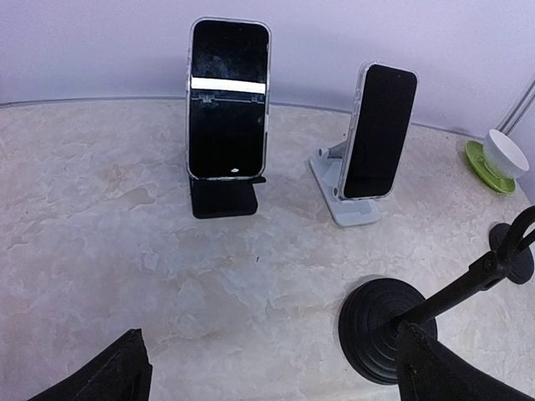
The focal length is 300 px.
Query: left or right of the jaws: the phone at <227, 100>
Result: left
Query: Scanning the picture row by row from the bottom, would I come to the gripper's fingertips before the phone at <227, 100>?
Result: yep
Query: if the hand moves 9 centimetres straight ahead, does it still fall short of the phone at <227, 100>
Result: yep
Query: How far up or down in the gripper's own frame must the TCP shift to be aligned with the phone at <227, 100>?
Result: up: 5.7 centimetres
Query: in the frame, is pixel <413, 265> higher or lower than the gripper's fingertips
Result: higher
